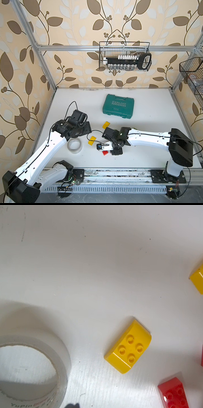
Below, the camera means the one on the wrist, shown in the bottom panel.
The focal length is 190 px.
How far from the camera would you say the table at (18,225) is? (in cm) Roughly 23.9 cm.
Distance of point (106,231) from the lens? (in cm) Roughly 24.4 cm.
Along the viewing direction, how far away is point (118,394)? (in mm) Roughly 259 mm.
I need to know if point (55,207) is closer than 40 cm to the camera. Yes.
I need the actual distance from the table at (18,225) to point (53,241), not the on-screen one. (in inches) Roughly 1.5 in.
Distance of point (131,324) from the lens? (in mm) Roughly 247 mm.
